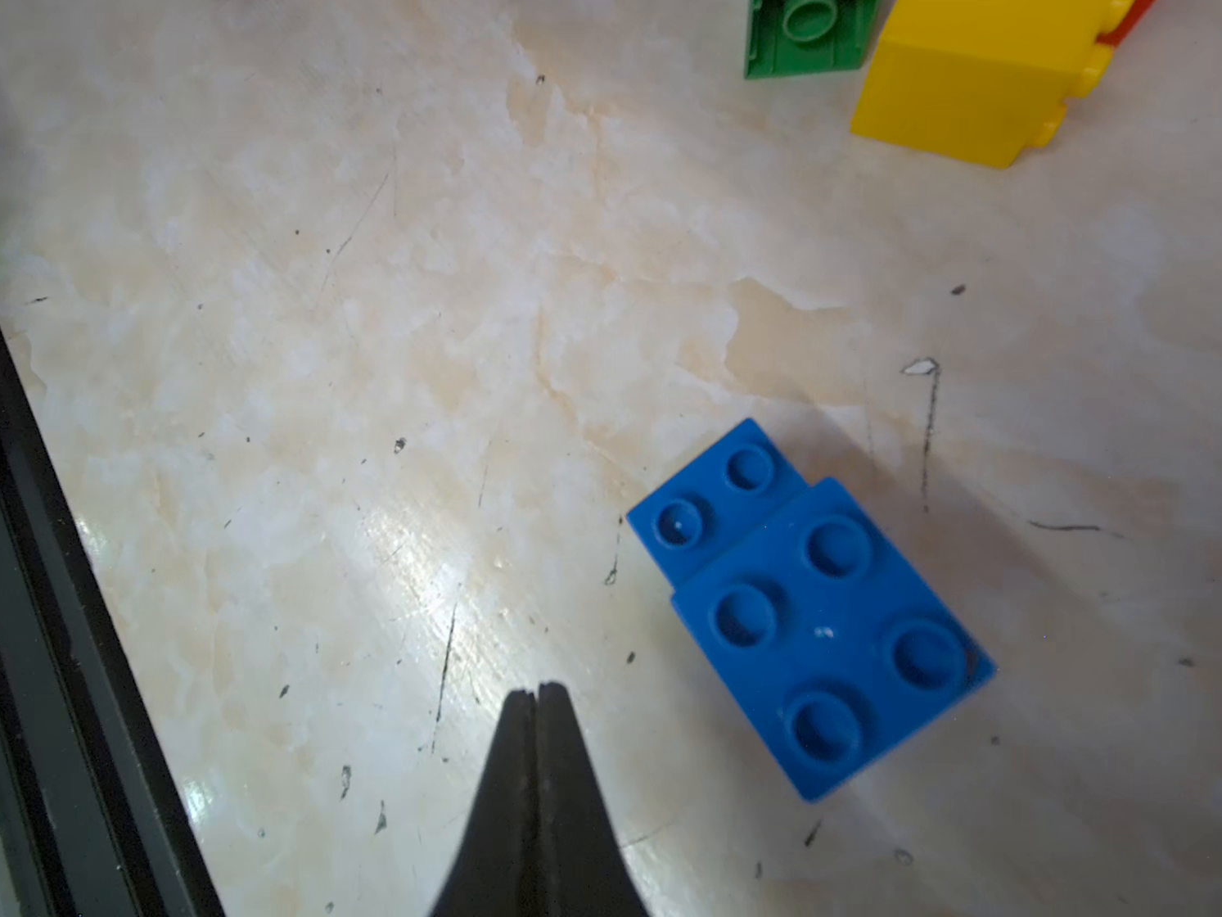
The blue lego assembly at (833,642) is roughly 3.1 centimetres across.
